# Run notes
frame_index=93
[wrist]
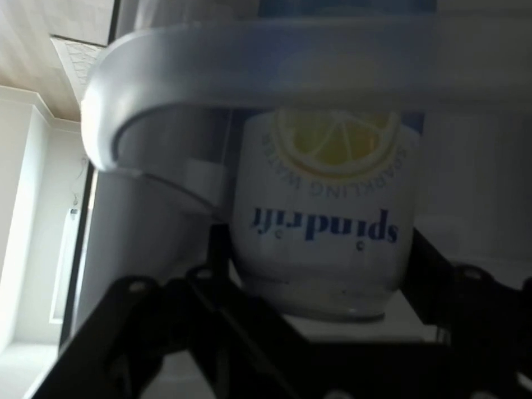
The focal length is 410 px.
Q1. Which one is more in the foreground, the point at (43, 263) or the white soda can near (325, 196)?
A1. the white soda can near (325, 196)

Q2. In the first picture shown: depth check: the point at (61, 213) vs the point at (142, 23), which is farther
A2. the point at (61, 213)

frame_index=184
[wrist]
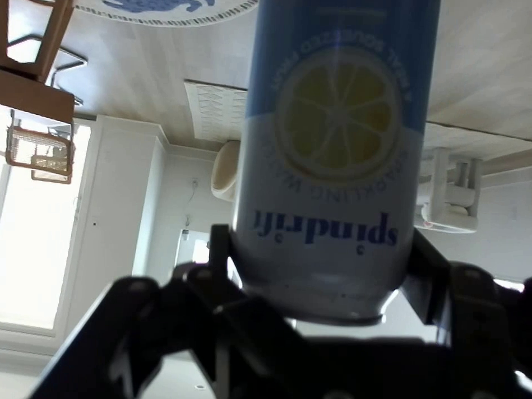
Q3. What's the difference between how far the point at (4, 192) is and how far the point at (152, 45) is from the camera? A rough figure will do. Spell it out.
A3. one hundred seventy-six centimetres

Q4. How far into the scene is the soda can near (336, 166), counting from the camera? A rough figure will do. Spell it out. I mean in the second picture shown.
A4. thirteen centimetres

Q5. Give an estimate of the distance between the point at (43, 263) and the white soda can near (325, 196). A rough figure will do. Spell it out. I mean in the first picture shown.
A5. five hundred forty-six centimetres

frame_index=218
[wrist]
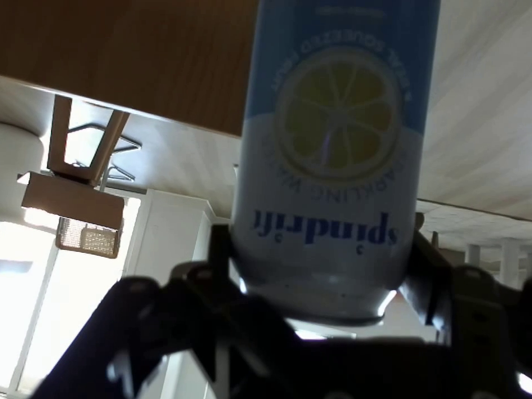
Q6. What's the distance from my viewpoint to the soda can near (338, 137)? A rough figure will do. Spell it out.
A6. twelve centimetres

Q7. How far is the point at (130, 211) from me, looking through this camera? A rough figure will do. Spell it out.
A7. four hundred ninety-two centimetres

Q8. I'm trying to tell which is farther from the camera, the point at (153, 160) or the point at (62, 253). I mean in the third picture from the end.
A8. the point at (62, 253)

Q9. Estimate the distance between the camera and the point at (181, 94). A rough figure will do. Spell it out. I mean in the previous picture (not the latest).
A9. three hundred forty-seven centimetres

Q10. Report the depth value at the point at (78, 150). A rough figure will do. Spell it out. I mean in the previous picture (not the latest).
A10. four hundred sixty-eight centimetres

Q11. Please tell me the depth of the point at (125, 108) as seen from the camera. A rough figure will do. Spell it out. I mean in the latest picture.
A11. thirty-one centimetres

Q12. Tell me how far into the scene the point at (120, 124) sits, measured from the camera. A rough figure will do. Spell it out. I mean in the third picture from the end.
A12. ten centimetres

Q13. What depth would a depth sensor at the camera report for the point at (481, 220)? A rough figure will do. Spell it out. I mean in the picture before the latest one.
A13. four hundred forty-four centimetres

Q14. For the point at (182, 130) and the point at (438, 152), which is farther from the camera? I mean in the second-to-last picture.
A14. the point at (182, 130)

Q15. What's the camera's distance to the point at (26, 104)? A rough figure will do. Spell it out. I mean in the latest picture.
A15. two hundred sixty-eight centimetres

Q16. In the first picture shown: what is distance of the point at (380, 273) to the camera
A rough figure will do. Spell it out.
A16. thirteen centimetres

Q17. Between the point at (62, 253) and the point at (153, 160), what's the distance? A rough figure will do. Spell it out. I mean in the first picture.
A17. five hundred forty-three centimetres

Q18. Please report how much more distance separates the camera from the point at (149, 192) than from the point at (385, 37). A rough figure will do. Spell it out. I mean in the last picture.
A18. four hundred sixty-seven centimetres

